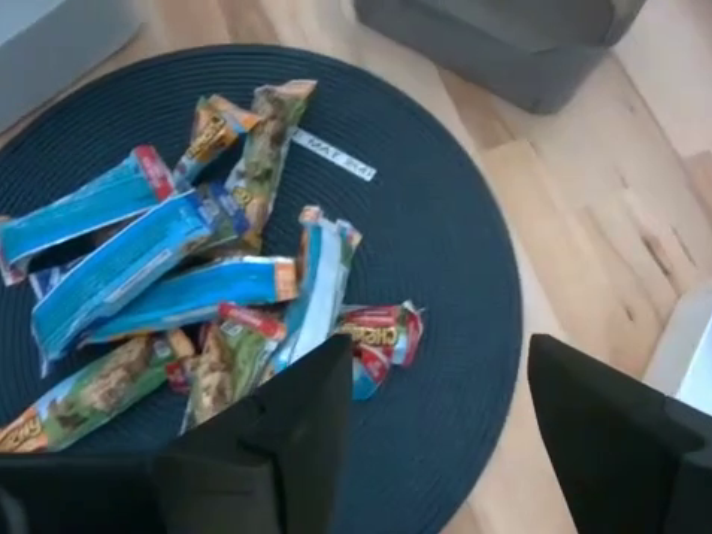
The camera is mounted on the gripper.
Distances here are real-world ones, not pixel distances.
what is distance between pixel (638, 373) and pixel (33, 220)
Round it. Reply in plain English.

Measured point to point, pixel (638, 373) and pixel (33, 220) are 15 inches apart.

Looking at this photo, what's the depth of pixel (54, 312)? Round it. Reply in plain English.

The camera sees pixel (54, 312) at a depth of 12 inches.

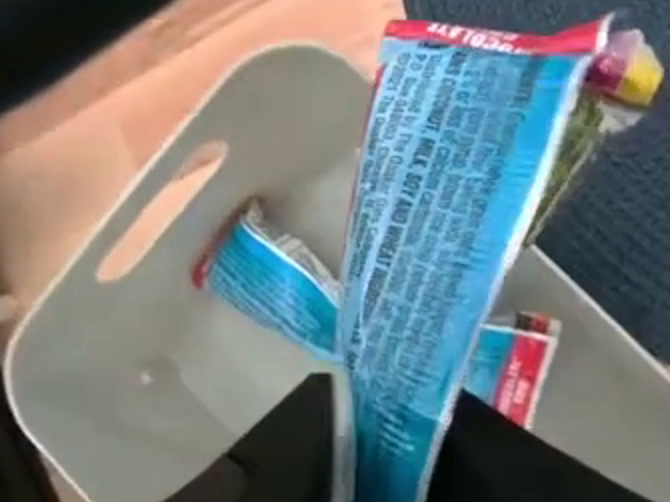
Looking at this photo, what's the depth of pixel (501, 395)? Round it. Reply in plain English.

The camera sees pixel (501, 395) at a depth of 8 inches.

